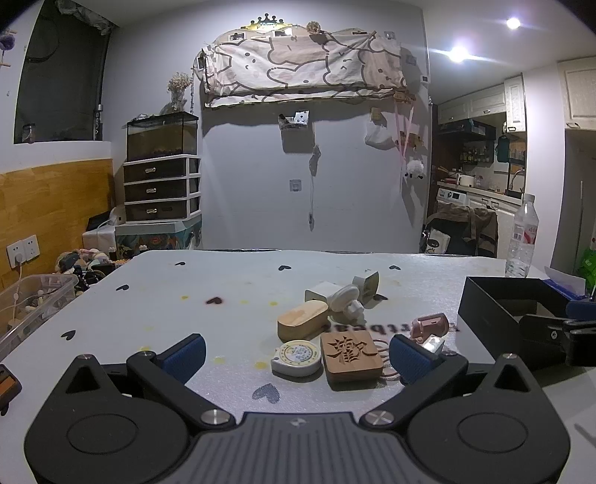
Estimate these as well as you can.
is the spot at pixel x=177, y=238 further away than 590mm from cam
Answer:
Yes
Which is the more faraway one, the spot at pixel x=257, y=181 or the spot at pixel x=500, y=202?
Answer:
The spot at pixel x=500, y=202, I'd say.
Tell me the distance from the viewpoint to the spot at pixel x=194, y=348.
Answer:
I'd say 121mm.
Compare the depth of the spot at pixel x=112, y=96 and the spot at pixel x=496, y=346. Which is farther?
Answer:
That would be the spot at pixel x=112, y=96.
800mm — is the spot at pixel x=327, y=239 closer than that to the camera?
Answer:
No
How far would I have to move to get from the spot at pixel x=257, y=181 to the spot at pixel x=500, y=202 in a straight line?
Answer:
Best guess: 2006mm.
